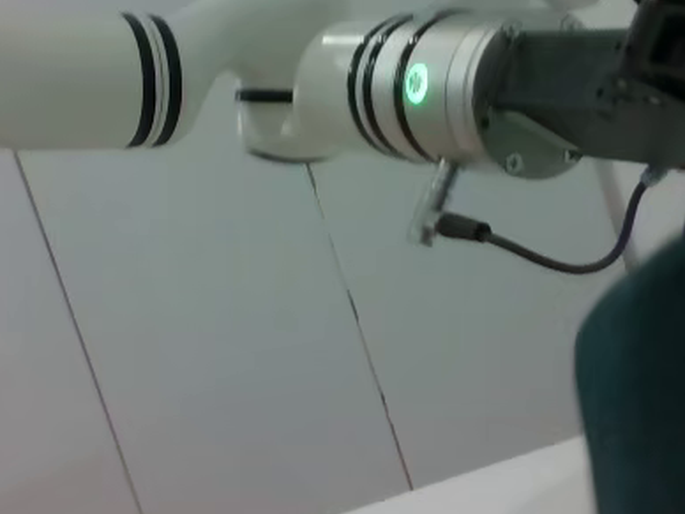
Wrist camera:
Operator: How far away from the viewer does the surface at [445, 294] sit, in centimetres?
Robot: 138.9 centimetres
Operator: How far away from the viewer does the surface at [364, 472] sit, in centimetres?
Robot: 146.1 centimetres
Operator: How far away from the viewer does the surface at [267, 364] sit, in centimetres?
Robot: 142.7 centimetres
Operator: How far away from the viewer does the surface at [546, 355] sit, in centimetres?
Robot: 139.6 centimetres
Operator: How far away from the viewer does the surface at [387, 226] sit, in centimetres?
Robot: 137.2 centimetres
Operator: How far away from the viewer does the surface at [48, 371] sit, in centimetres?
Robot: 143.9 centimetres
